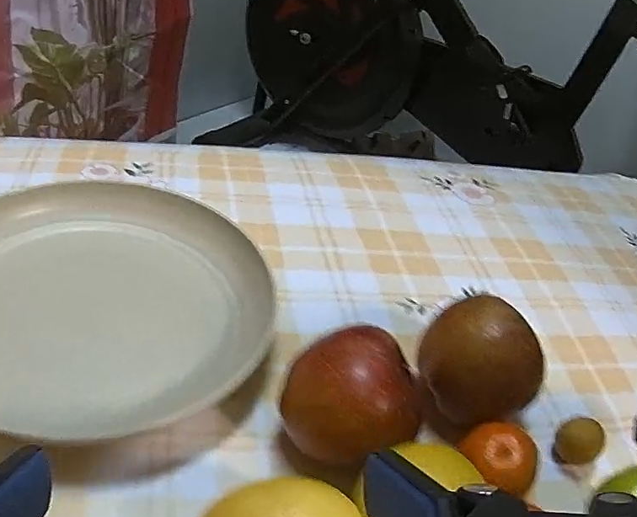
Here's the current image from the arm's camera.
Could you tell me how far apart the brownish apple at (480, 358) and the small brown fruit at (579, 439) really are?
A) 2.9 inches
B) 1.4 inches
A
In terms of distance from the camera, does the beige plate at (84, 311) exceed the spot at pixel (167, 439)?
A) No
B) Yes
B
Is the gap between the camera and the exercise bike at (455, 17) smaller than 100 inches?
A) Yes
B) No
A
Checking: how far is the beige plate at (84, 311) from the red apple at (350, 396)?
A) 6.1 inches
B) 11.0 inches
A
